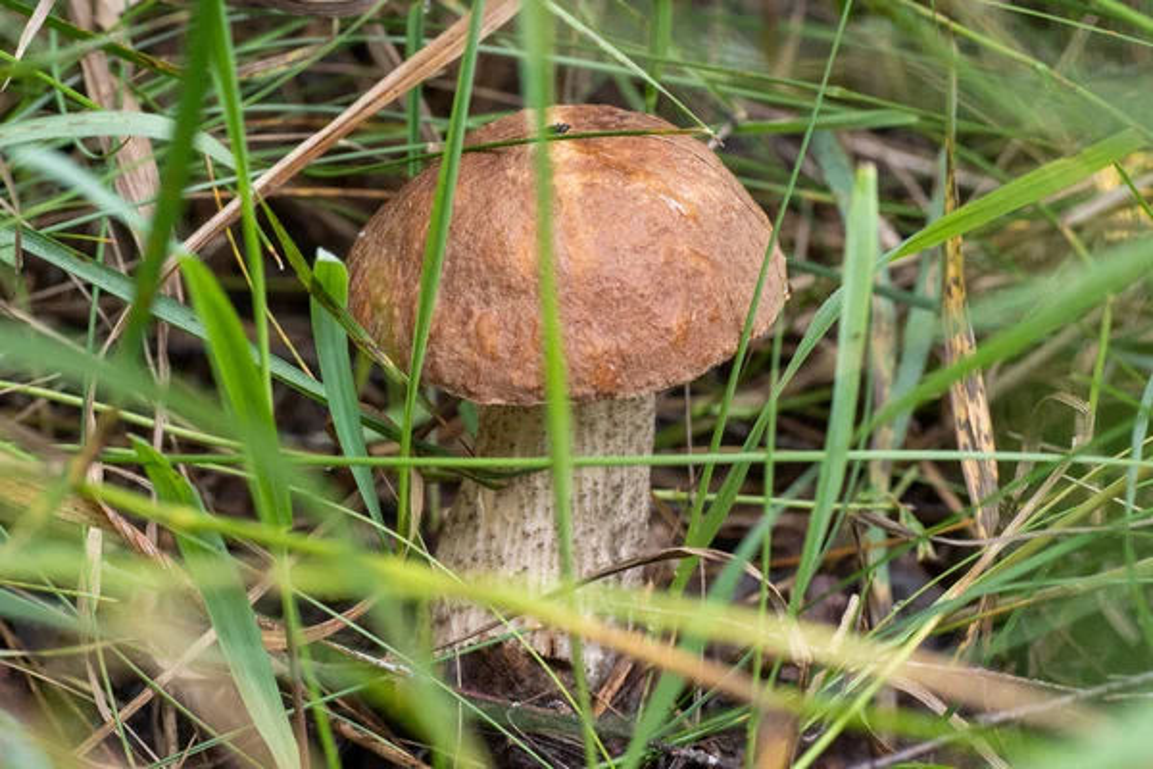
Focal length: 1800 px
1. Looking at this photo, what's the depth of the mushroom at (613, 320), in centimeters?
33.8
2. How far does pixel (515, 306) lie from the point of view of this shot, in centimeters?
33.9
3. Tell me how far it is between the mushroom at (613, 320) and the blade of grass in foreground at (915, 243). (Unit: centimeters)
5.9
4. What's the distance from my viewpoint to the blade of grass in foreground at (915, 243), in centimeters?
31.4
